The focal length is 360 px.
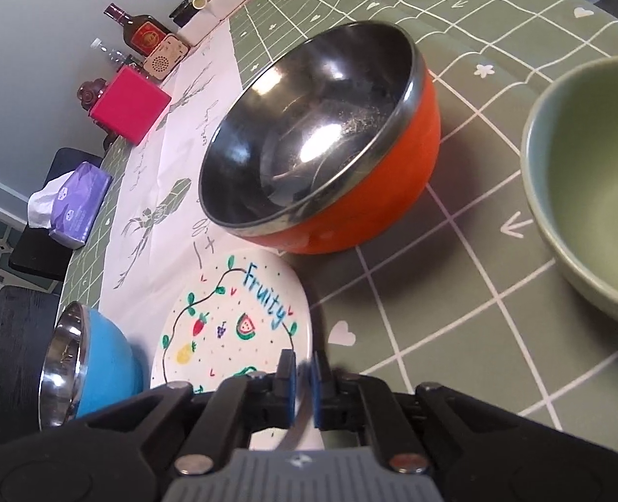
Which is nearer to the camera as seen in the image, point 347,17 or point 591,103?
point 591,103

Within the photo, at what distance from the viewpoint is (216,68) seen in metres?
0.532

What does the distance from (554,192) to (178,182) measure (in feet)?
1.225

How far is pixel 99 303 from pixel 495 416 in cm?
46.7

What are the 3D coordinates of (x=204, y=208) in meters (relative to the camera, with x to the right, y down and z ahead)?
(-0.050, -0.021, 0.169)

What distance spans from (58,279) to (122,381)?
561 millimetres

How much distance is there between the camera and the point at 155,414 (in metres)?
0.070

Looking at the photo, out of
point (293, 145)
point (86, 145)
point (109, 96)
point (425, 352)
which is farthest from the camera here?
point (86, 145)

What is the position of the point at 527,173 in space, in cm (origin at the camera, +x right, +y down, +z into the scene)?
(6.6, -2.4, 9.5)

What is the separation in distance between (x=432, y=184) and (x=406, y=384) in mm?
101

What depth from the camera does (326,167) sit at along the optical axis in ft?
0.616

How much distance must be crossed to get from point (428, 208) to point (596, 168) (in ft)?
0.284

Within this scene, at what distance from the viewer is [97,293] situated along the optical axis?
43.4 cm

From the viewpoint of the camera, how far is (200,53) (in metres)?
0.670

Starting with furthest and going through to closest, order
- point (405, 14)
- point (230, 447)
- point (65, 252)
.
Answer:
point (65, 252), point (405, 14), point (230, 447)

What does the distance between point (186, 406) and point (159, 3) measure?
39.21 inches

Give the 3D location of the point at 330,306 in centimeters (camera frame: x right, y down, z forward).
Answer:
(1.1, 2.9, 18.8)

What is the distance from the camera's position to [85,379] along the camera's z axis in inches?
8.18

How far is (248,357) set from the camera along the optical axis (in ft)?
0.620

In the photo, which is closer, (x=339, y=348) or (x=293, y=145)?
(x=339, y=348)

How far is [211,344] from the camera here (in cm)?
21.8

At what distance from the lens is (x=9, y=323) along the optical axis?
0.504 m
